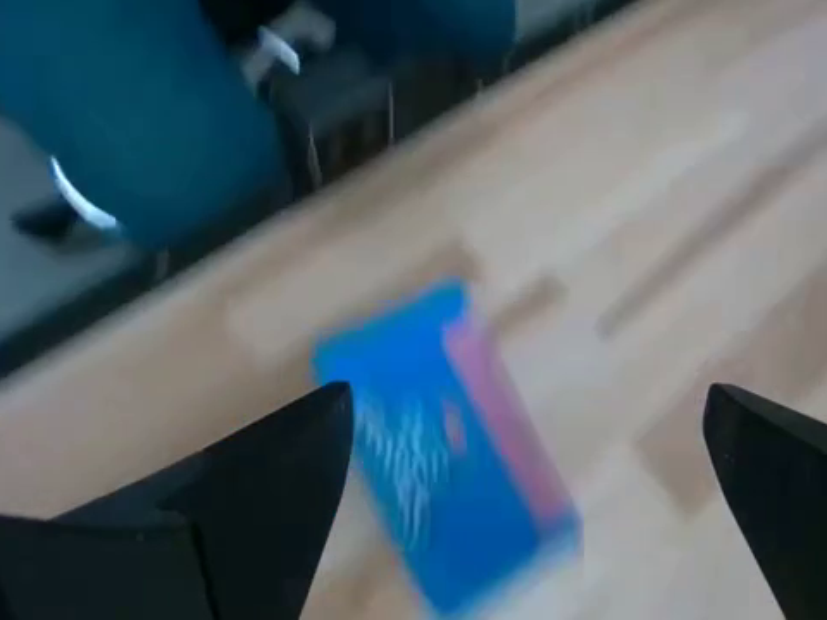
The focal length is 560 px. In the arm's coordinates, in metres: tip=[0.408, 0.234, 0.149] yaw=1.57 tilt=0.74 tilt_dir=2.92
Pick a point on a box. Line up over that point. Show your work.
Box: pixel (448, 450)
Spot straight below the gripper: (503, 430)
Offset right in the picture ≈ -0.013 m
Offset up in the picture ≈ -0.006 m
Picture right, in the arm's axes = (cos(yaw), sin(yaw)) = (cos(1.57), sin(1.57)) = (0.001, 1.000)
Picture up, in the arm's axes = (-sin(yaw), cos(yaw)) = (-1.000, 0.001)
Move = offset right · picture right + offset up · picture up = -0.013 · (0.001, 1.000) + (-0.006) · (-1.000, 0.001) = (0.006, -0.013) m
Target = tip + move = (0.408, 0.234) + (0.006, -0.013) = (0.414, 0.221) m
Distance to move = √(0.006² + (-0.013)²) = 0.014 m
Lined up to begin with (within 0.02 m)? 0.014 < 0.02, so yes
